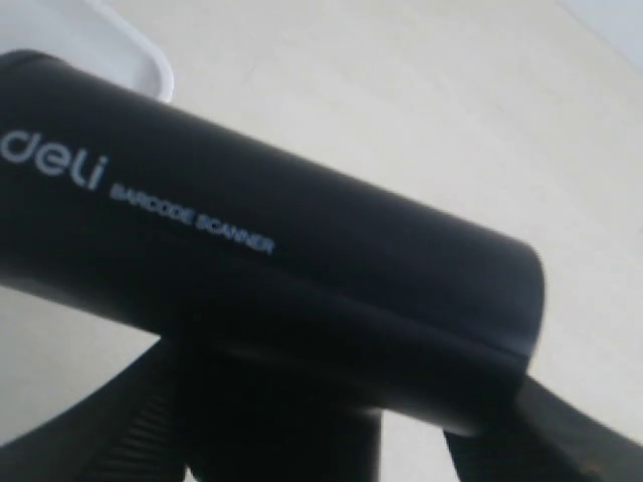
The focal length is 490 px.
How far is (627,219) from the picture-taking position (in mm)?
338

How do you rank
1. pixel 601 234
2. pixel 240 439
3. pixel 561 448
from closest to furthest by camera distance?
pixel 561 448 < pixel 240 439 < pixel 601 234

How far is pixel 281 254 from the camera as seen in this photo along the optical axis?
0.239ft

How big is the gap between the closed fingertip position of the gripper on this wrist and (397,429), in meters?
0.137

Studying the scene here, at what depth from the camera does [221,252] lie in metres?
0.072

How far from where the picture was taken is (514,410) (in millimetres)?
80

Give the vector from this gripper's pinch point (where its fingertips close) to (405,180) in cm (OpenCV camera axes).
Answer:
(4.8, -5.8, 16.9)

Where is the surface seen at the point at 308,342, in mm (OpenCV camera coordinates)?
(-2, 19, 77)

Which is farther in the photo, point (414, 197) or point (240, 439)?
point (414, 197)

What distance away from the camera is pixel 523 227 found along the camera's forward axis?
0.306 metres

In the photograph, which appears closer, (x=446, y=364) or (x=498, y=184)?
(x=446, y=364)

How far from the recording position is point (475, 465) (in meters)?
0.095

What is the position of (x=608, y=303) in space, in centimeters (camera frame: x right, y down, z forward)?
(17.6, 5.0, 30.6)

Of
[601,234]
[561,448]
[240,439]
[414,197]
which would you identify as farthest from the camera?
[601,234]

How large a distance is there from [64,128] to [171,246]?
2.3 centimetres

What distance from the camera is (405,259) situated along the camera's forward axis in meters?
0.076

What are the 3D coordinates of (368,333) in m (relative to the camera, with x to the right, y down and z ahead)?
(0.007, 0.017, 0.075)

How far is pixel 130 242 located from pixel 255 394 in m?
0.038

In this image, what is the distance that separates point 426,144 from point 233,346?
248mm

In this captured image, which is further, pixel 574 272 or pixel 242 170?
pixel 574 272

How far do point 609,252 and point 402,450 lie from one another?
0.193 m

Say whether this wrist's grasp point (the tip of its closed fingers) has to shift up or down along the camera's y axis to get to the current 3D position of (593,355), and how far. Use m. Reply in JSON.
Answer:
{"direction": "down", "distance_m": 0.044}

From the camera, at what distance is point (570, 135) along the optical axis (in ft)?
1.149

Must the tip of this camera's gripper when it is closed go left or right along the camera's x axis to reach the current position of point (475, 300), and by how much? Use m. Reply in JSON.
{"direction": "right", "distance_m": 0.022}

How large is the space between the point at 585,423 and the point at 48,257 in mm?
84

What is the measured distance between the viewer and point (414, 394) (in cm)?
7.8
